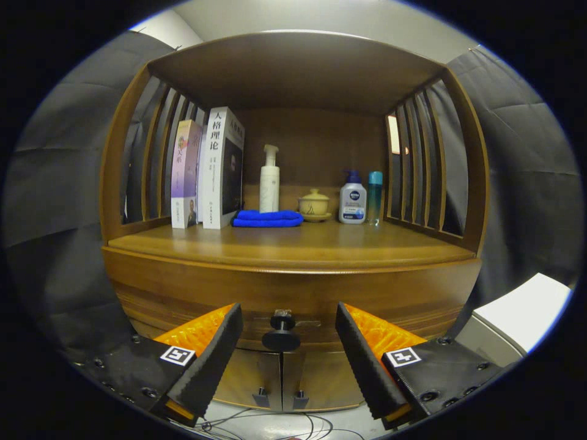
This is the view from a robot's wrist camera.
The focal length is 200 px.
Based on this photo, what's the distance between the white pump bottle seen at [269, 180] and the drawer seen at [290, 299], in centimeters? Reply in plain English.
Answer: Looks like 30.1 cm.
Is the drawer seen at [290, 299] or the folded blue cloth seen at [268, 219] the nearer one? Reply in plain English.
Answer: It's the drawer.
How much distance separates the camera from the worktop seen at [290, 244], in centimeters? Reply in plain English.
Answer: Depth: 25.2 cm.
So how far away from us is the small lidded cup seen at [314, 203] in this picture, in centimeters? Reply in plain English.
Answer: Somewhere near 42.4 cm.
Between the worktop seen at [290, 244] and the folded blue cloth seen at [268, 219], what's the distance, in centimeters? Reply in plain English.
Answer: Best guess: 12.9 cm.
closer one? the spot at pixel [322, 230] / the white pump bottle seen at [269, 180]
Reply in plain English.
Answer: It's the spot at pixel [322, 230].
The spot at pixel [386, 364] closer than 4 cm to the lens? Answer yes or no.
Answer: no
